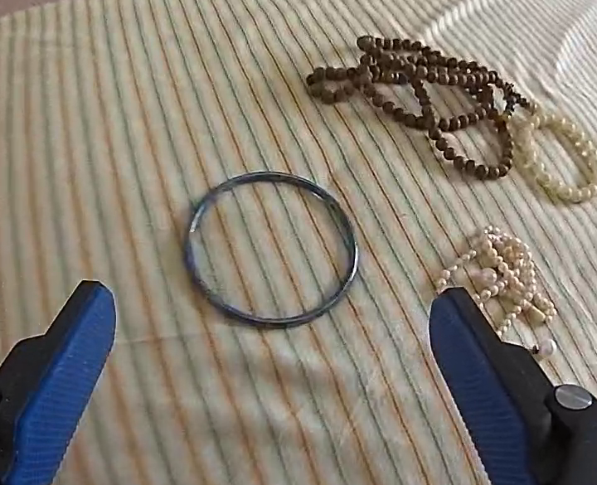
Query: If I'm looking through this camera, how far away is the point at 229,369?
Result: Roughly 7.1 in from the viewpoint.
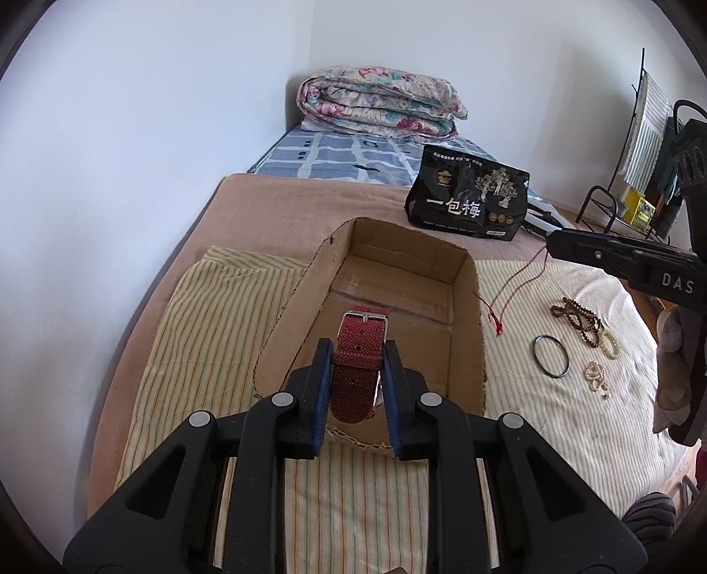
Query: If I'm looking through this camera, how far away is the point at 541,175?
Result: Roughly 63.4 in from the viewpoint.
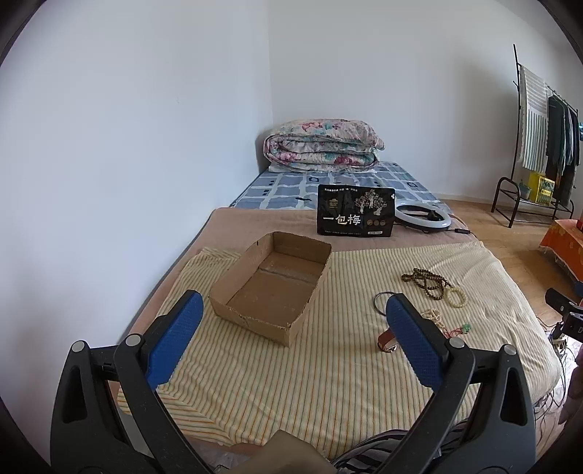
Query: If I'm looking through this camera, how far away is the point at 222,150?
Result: Roughly 33.6 in from the viewpoint.
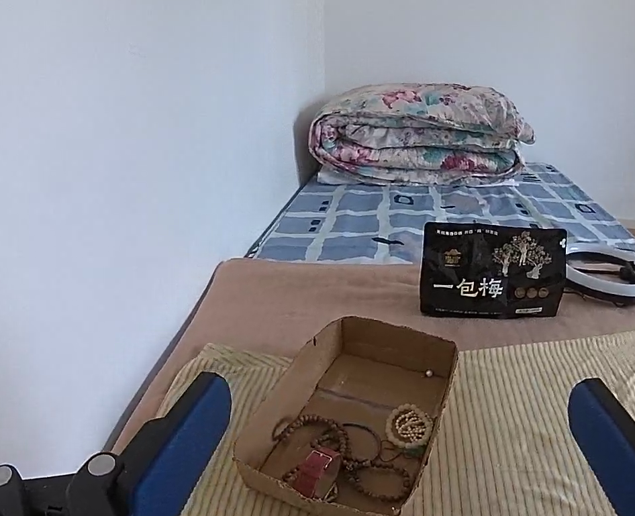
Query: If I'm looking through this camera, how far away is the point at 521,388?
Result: Roughly 18.4 in from the viewpoint.
